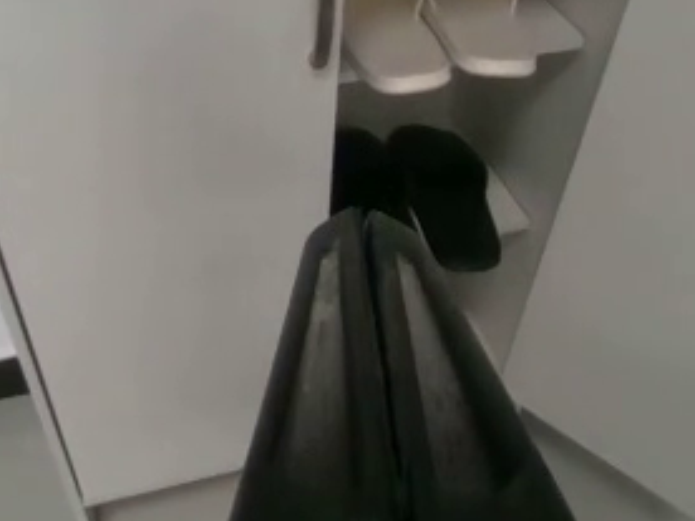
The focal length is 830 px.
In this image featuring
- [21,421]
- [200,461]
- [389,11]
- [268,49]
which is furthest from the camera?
[21,421]

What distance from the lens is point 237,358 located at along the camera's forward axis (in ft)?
2.36

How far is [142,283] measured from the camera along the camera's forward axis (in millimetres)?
610

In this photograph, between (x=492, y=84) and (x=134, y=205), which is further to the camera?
(x=492, y=84)

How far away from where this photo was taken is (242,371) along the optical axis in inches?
28.79

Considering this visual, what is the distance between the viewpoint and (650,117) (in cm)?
65.0

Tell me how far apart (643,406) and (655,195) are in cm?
23.0

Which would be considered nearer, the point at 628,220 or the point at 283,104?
the point at 283,104

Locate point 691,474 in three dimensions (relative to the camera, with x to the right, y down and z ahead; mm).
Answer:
(328, 205, 809)

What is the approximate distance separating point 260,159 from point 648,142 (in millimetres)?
309

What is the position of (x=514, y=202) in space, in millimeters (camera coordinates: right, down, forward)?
(168, -59, 852)

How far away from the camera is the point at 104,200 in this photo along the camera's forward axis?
54.4 centimetres

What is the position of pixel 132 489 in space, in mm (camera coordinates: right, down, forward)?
(-212, 225, 798)

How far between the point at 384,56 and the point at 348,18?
0.159 feet

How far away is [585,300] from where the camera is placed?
784mm

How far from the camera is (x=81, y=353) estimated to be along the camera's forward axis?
63.7cm

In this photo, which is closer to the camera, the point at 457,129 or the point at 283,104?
the point at 283,104

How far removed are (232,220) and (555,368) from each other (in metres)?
0.41

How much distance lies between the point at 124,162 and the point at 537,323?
1.550ft

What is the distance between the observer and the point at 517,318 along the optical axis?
88.2 cm

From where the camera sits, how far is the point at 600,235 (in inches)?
28.96

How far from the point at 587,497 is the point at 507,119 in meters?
0.49

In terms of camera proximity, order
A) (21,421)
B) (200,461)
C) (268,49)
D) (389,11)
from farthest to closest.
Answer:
(21,421) > (200,461) > (389,11) > (268,49)
